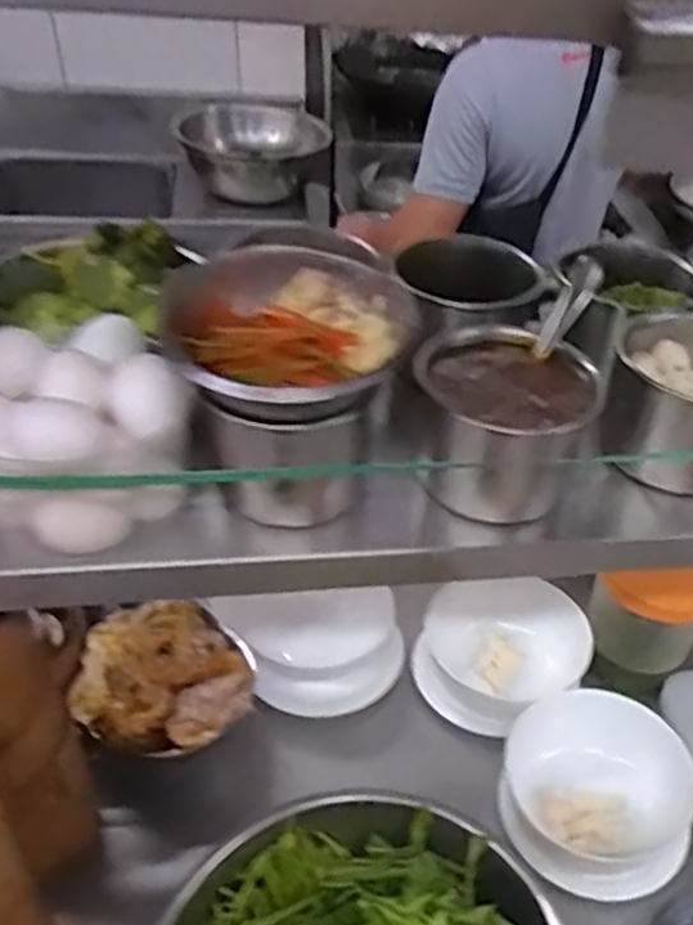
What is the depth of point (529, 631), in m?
0.964
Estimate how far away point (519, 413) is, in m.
0.551
